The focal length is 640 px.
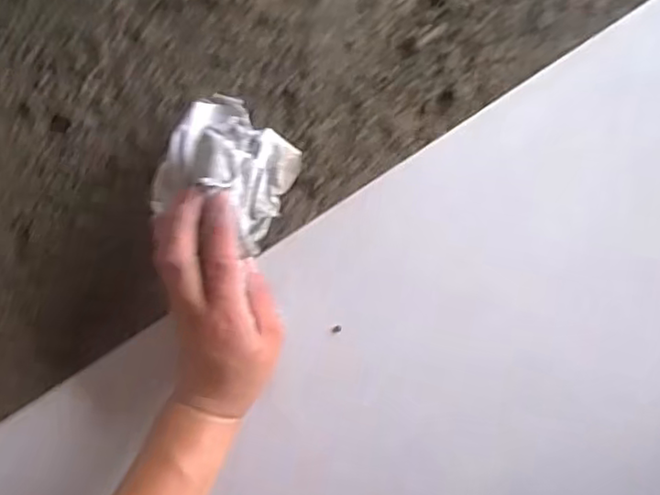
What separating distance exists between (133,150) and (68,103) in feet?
0.22

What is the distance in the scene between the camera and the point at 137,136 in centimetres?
48.4

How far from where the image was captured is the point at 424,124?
0.52 metres

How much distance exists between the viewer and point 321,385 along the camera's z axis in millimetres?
534

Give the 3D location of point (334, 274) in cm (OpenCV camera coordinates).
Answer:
(-0.1, 1.9, 51.9)

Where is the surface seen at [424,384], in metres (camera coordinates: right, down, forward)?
(0.070, 0.106, 0.546)

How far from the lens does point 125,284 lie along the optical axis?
1.611 feet

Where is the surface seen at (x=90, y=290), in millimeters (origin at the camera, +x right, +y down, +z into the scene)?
(-193, 34, 489)

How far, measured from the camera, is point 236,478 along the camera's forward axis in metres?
0.53

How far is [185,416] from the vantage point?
44.0 cm

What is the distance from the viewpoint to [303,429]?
53.7 cm

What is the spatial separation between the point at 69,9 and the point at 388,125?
0.897ft

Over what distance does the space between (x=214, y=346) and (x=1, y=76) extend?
0.28m

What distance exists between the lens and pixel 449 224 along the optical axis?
531 mm

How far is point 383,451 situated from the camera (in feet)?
1.80

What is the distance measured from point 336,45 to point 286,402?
0.950 feet

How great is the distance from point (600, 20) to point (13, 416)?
0.57 m

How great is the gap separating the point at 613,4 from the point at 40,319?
0.52 meters
